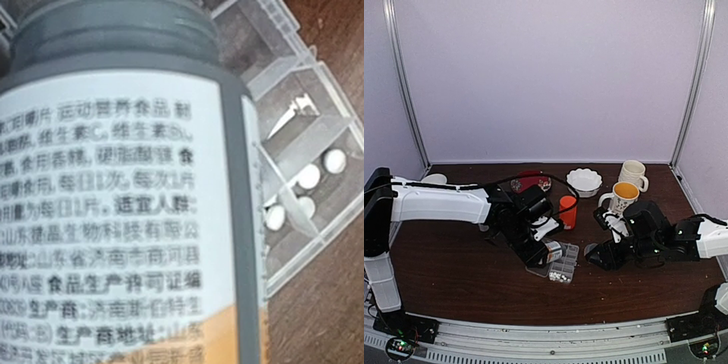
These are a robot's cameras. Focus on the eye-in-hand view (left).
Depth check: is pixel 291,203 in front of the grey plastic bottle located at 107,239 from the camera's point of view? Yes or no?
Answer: no
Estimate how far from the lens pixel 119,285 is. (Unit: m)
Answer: ~0.053 metres
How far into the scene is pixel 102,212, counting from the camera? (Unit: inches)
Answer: ~2.1 inches
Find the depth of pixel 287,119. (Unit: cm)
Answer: ~13.9 centimetres
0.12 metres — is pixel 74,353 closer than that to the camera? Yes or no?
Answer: yes
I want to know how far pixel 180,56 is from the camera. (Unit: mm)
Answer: ~63 millimetres
